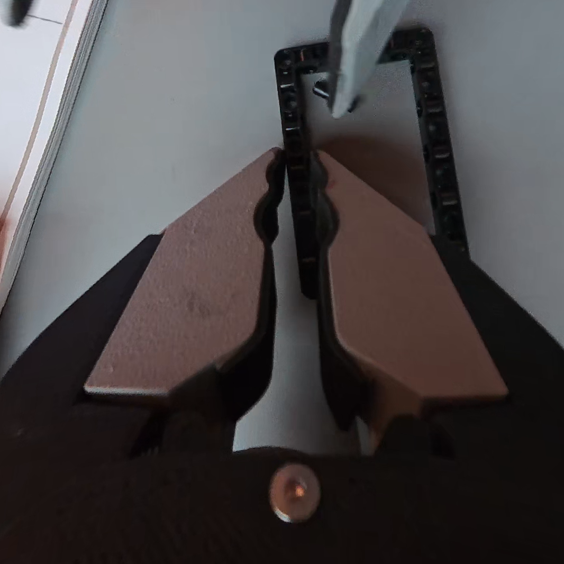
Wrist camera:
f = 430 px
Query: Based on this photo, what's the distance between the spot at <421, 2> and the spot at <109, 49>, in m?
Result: It's about 0.120 meters.
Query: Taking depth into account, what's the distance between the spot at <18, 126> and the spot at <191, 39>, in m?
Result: 0.073 meters
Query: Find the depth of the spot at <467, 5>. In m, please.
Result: Roughly 0.134 meters.
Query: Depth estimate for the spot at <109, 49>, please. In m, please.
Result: Somewhere near 0.152 meters.
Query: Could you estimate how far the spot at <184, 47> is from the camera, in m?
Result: Looks like 0.149 meters.
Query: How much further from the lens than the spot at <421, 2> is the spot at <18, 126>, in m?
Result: 0.021 meters farther.
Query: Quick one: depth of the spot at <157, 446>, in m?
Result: 0.068 meters or so.
